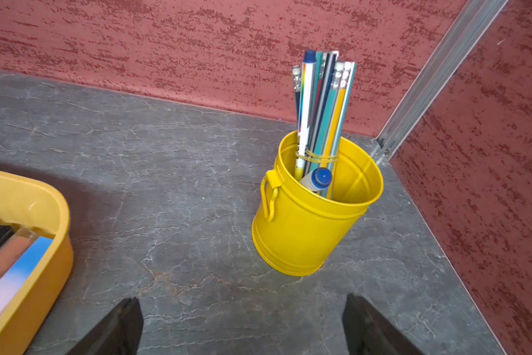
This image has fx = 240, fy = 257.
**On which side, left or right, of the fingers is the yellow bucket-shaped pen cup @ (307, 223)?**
right

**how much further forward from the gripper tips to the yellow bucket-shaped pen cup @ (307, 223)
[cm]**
10.4 cm

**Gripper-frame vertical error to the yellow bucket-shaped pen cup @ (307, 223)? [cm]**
down: 3.9 cm

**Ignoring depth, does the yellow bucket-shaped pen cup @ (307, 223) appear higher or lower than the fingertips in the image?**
higher

